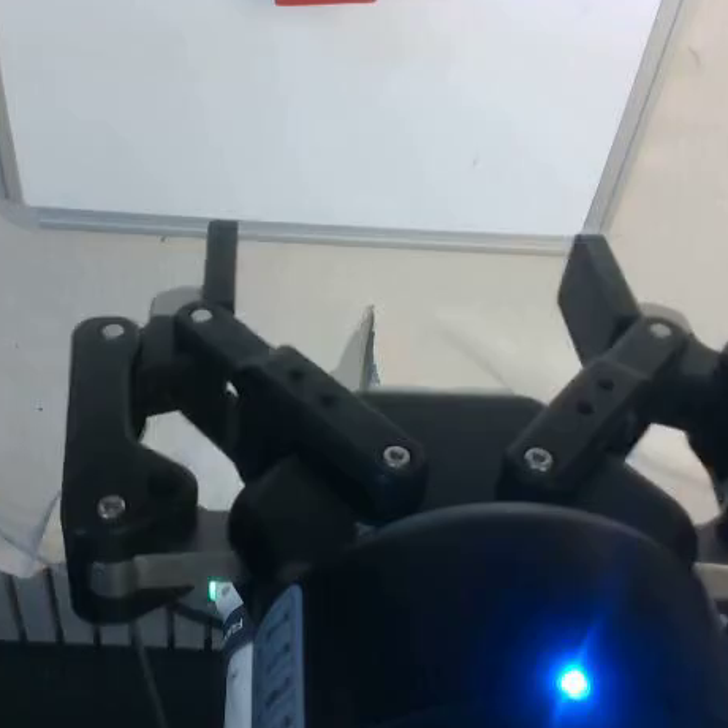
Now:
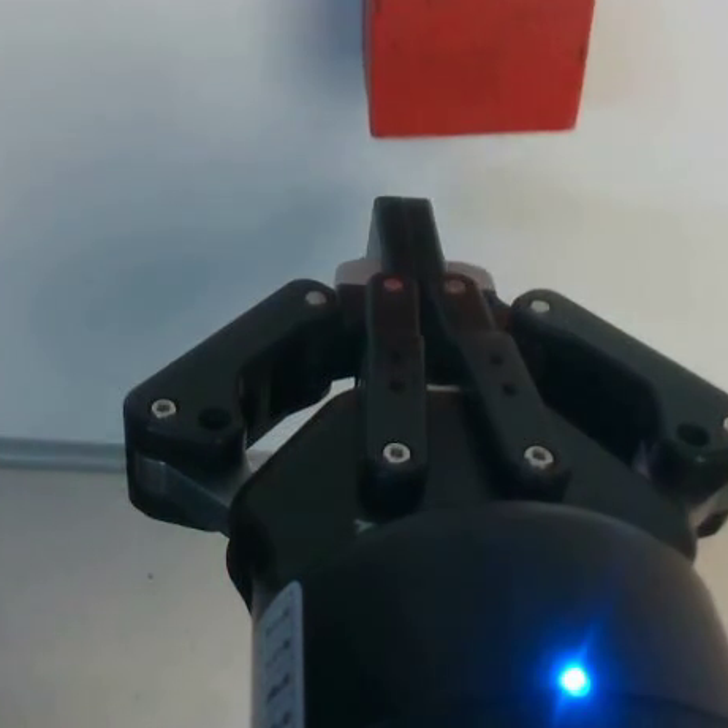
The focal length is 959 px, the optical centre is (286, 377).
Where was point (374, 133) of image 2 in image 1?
[277, 2]
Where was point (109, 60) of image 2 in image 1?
out of view
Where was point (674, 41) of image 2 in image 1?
out of view
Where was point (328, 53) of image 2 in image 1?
out of view
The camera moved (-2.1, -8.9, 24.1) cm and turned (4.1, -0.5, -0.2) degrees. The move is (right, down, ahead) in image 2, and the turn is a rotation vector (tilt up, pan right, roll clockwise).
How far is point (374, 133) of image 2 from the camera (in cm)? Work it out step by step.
Same point in image 1: (277, 2)
Lens distortion: small
Corrected for the turn = (277, 2) rotated by (-4.1, 0.5, 0.2) degrees = (287, 79)
Shift in x = 287 - 374 = -87 px
Pixels from centre = 287 - 286 = 1 px
Depth = (focal length * move right - pixels from centre * move ahead) / shift = (959 * (-2.1) - 1 * 24.1) / (-87) = (-2013.9 - 24.1) / (-87) = -2038 / (-87) = 23.4 cm
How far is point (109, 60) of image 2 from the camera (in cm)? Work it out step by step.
Same point in image 1: out of view, so can't triangulate
Estimated depth ~ 27.6 cm
